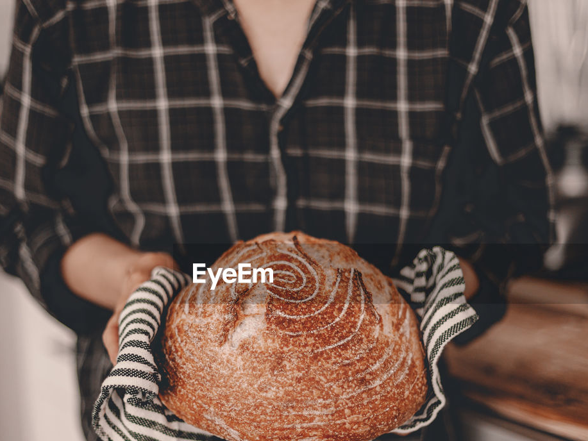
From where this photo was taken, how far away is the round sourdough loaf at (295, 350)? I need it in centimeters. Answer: around 64.2 cm
